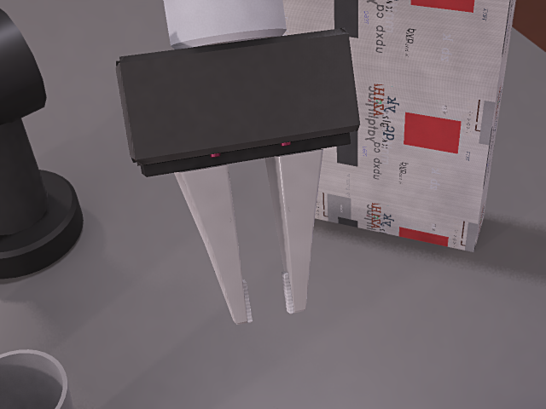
Pixel (15, 209) — depth?
A: 0.752 metres
B: 1.141 metres
C: 1.730 metres
D: 2.625 metres
A
What's the z-distance of pixel (21, 315) from the camera?
A: 0.349 metres
B: 1.558 metres
C: 0.737 metres
C
I want to know how far pixel (476, 58) is from pixel (21, 315).
A: 0.452 metres
B: 0.657 metres
C: 0.311 metres
A
0.4 metres: is pixel (476, 58) farther than that from the camera?
A: Yes
B: No
A
